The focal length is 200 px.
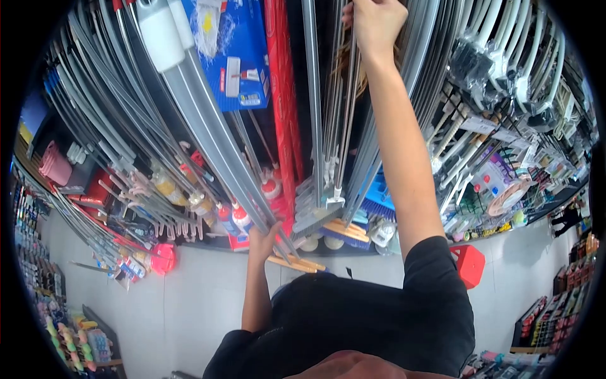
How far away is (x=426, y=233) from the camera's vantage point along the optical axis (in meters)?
0.276

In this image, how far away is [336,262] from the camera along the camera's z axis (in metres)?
1.529

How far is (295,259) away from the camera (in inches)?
41.74

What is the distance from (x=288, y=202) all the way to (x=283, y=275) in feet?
3.062

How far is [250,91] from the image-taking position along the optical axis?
1.247 ft

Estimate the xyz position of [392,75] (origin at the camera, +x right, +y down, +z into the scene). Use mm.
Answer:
(106, -144, 198)

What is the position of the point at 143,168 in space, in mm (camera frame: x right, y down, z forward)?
(-824, -112, 711)

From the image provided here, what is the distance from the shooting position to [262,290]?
44.1cm

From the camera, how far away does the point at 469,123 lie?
0.268 metres

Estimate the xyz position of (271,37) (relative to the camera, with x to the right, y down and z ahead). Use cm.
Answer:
(-7.4, -30.8, 29.9)

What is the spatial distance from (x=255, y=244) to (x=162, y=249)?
1704 mm

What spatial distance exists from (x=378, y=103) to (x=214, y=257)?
1767 mm

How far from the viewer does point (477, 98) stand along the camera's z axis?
0.297 metres

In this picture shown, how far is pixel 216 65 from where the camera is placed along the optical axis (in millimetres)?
302

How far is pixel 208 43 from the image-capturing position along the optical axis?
248 millimetres
